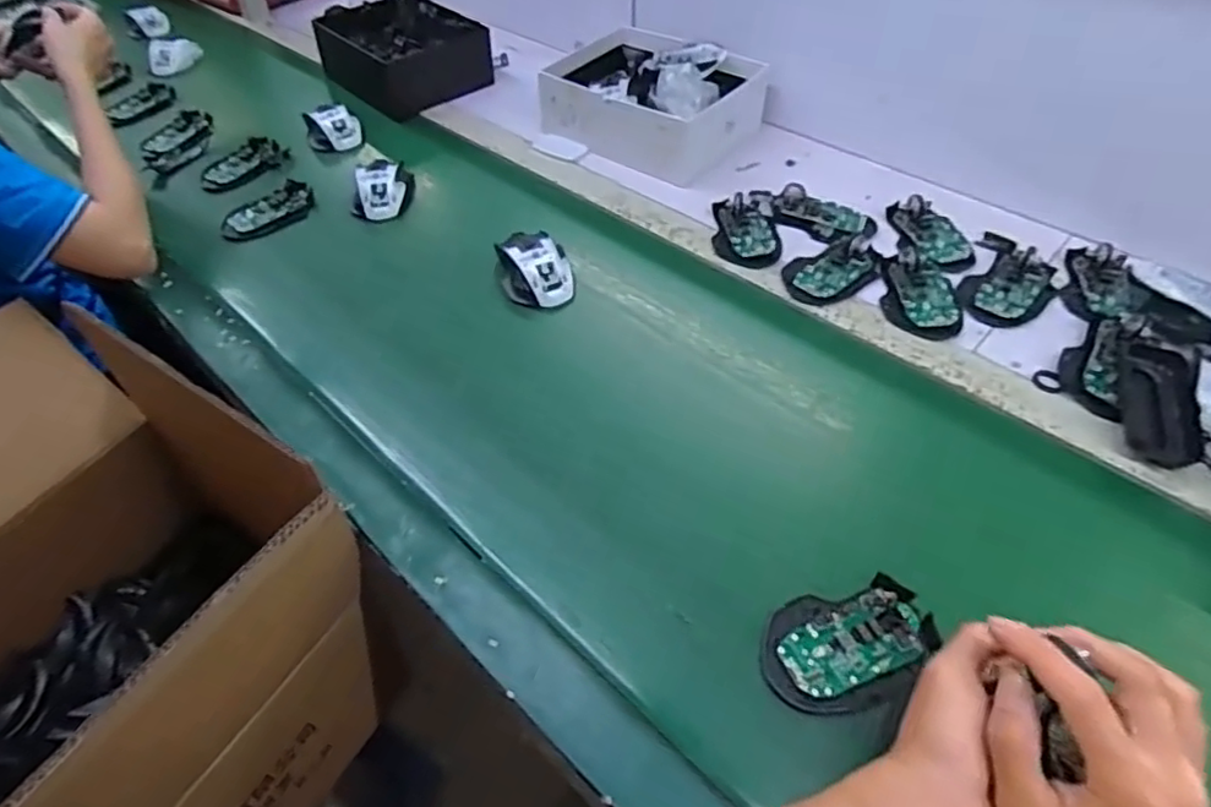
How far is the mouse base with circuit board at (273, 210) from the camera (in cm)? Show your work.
Edges: (225, 239), (312, 189)
True span: about 12.5 cm
Span in pixels = sqrt((312 - 225)^2 + (239 - 189)^2) = 100 px
Focal length: about 720 px
Depth = focal length * true span / span in pixels = 720 * 12.5 / 100 = 90.0 cm
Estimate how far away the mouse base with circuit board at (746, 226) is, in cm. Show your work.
Edges: (746, 192), (746, 268)
True span: about 8.4 cm
Span in pixels = 268 - 192 = 76 px
Depth = focal length * true span / span in pixels = 720 * 8.4 / 76 = 79.6 cm
